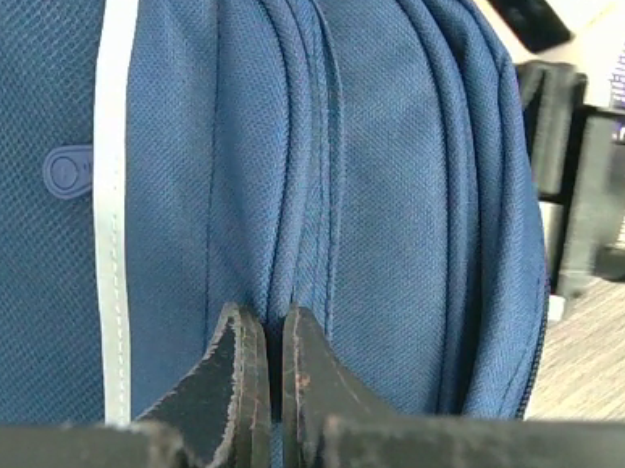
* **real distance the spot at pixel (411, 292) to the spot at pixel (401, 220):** 0.7 in.
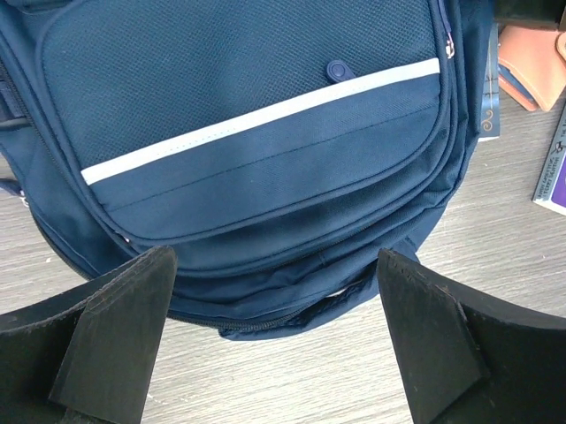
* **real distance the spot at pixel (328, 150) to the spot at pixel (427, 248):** 6.5 in.
